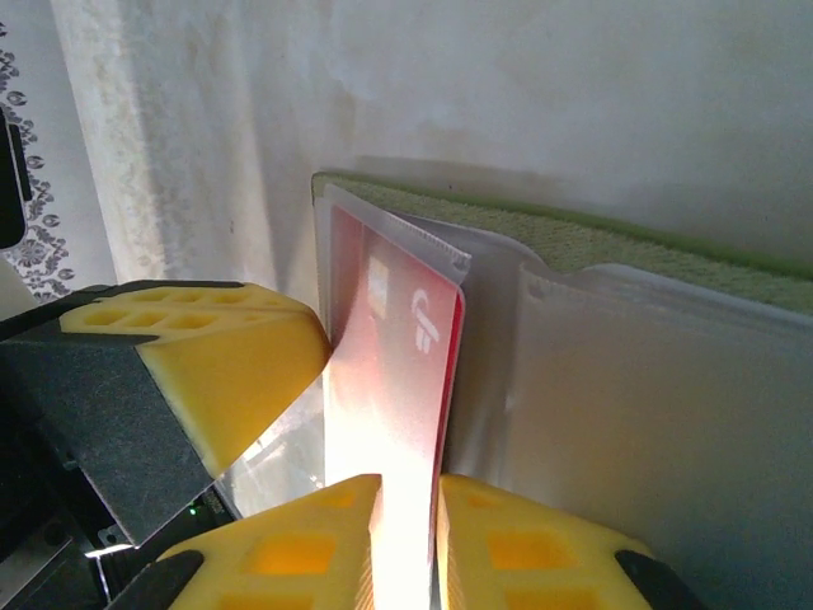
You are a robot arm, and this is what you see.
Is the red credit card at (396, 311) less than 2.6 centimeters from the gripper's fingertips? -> No
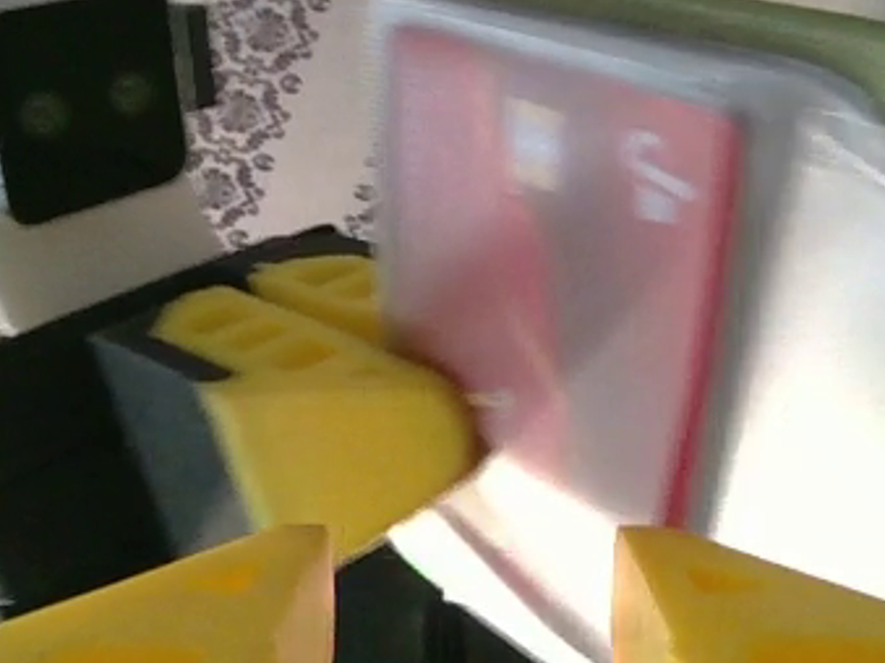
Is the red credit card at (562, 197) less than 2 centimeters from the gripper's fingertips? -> No
